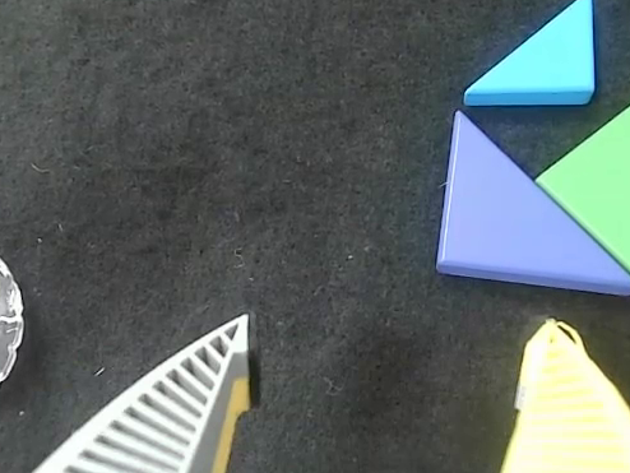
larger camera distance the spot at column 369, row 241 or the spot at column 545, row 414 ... the spot at column 369, row 241
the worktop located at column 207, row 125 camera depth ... 188 millimetres
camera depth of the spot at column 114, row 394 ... 162 millimetres
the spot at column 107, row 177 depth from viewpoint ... 187 millimetres
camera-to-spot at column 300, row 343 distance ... 159 millimetres
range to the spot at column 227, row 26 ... 200 millimetres
